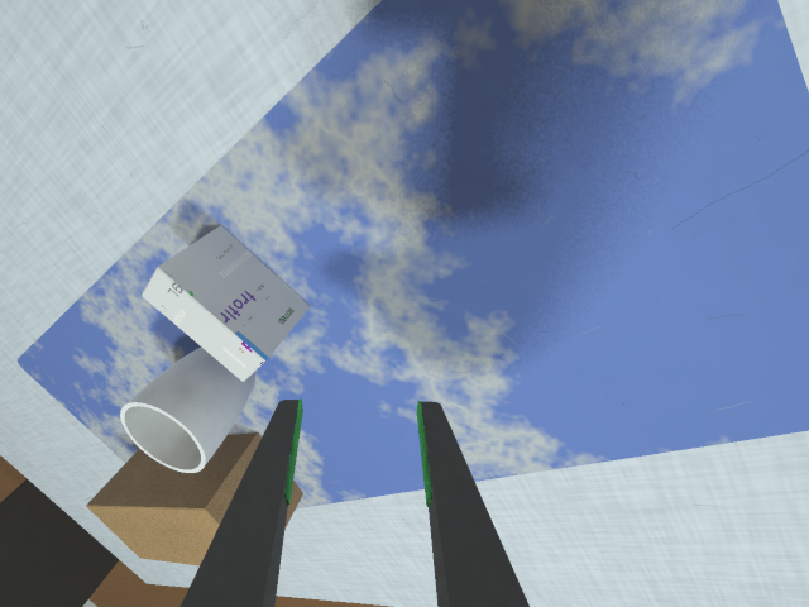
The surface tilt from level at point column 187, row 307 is 0 degrees.
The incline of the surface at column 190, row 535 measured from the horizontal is 0 degrees.
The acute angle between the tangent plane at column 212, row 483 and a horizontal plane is 90 degrees.
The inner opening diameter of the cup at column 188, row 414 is 5 centimetres.
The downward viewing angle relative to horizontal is 54 degrees.
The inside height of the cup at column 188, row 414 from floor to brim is 6 centimetres.
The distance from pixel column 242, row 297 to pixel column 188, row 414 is 8 centimetres.
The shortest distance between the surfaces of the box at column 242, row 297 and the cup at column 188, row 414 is 4 centimetres.
